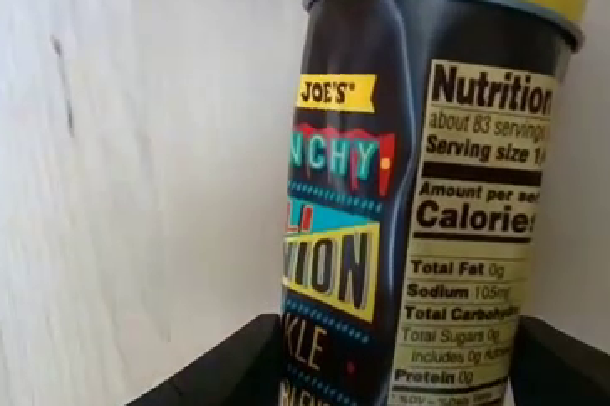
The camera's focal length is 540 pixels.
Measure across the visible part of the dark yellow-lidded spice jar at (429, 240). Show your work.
Real span ≈ 4.1 cm
Opposite edges: (285, 226), (530, 250)
Span in pixels = √((530 − 285)² + (250 − 226)²) = 246 px
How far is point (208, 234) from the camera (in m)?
0.14
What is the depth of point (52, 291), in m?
0.14
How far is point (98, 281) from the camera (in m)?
0.14
